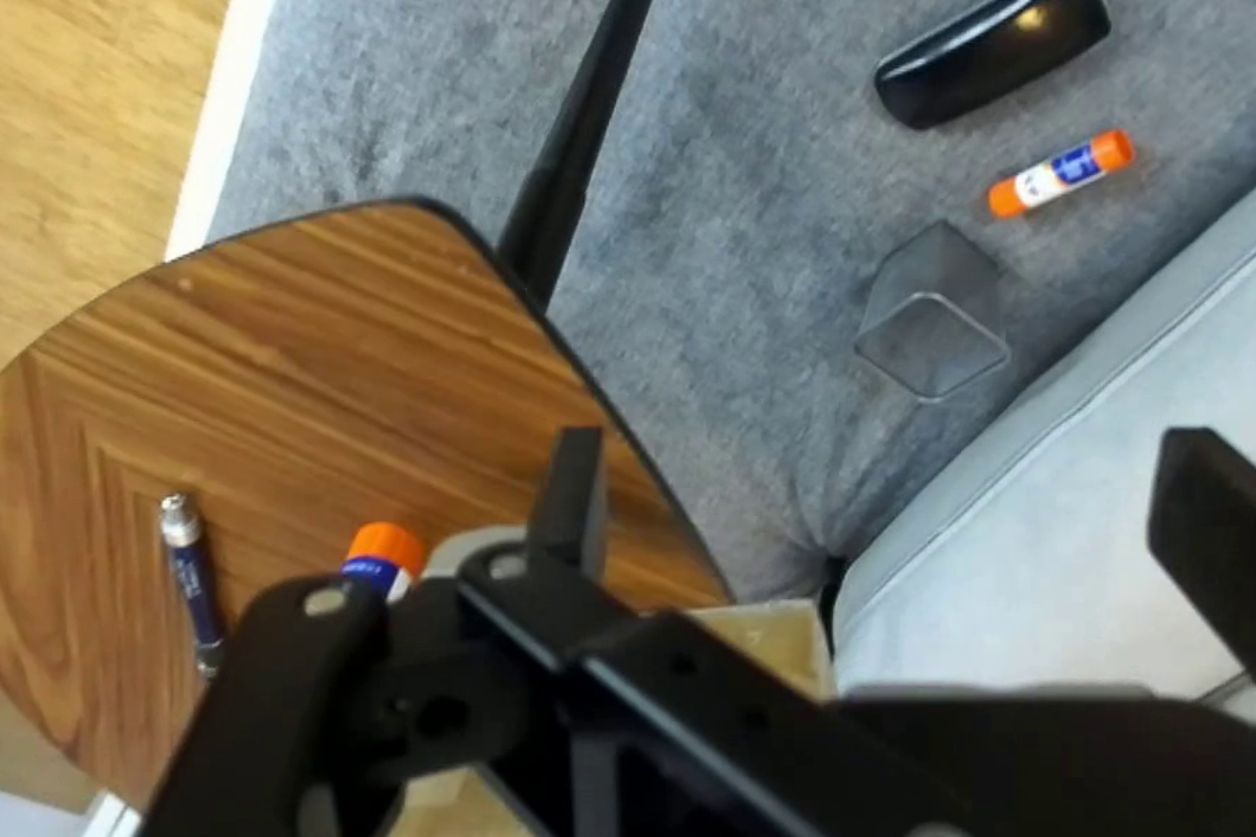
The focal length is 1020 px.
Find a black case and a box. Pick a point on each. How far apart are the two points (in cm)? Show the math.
Black case: at (993, 45), depth: about 67.8 cm
Box: at (779, 640), depth: about 37.9 cm
Gap across the image: about 35.4 cm
Depth gap = 67.8 - 37.9 = 29.9 cm
Total distance = sqrt(gap across the image^2 + depth gap^2) = sqrt(35.4^2 + 29.9^2) = 46.3 cm
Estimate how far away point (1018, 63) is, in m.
0.681
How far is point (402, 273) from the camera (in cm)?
32.4
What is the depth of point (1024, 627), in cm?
80.1
